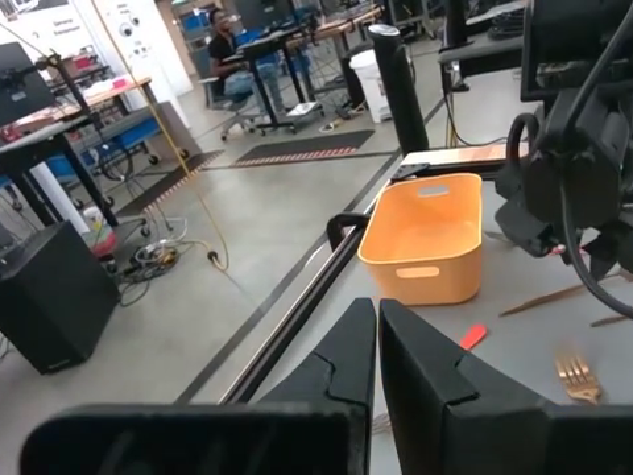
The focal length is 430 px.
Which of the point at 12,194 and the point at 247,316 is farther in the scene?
the point at 12,194

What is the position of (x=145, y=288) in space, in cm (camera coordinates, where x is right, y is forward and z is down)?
(-106.8, 272.7, 32.0)

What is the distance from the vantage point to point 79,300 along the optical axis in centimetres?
233.2

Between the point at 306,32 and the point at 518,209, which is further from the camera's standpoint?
the point at 306,32

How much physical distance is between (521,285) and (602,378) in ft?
0.471

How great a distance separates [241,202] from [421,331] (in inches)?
135.97

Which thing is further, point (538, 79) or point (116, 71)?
point (116, 71)

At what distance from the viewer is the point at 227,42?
175.07 inches

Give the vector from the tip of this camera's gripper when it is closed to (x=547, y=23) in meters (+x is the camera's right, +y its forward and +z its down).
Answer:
(0.140, 0.169, -0.164)

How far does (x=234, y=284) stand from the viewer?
95.80 inches

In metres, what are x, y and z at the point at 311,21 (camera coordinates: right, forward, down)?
(-0.046, 4.834, -2.434)

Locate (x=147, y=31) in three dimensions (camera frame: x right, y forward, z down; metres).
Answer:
(-2.073, 5.334, -2.532)

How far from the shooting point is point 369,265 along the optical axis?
484 millimetres

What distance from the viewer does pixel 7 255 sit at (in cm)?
224.7

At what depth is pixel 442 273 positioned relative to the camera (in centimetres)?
45.4

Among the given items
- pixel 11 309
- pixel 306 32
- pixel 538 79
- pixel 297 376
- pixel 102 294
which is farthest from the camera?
pixel 306 32

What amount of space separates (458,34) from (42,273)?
2126 millimetres

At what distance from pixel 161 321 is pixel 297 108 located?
3.394 m

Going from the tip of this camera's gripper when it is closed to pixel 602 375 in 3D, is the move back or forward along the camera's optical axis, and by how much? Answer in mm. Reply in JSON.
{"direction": "forward", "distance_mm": 251}

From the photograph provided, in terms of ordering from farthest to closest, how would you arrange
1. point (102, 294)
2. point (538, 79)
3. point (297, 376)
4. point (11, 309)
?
point (102, 294), point (11, 309), point (538, 79), point (297, 376)

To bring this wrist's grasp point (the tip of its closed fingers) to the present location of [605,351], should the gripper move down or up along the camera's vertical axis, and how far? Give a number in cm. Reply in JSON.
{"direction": "down", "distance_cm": 8.5}

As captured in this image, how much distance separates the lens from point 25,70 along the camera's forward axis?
9.381ft

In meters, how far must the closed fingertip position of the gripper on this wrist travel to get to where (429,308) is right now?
0.416

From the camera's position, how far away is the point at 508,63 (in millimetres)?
956

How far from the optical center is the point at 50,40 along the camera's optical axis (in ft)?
15.784

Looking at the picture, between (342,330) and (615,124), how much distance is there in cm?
26.5

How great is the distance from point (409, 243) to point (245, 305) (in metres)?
1.705
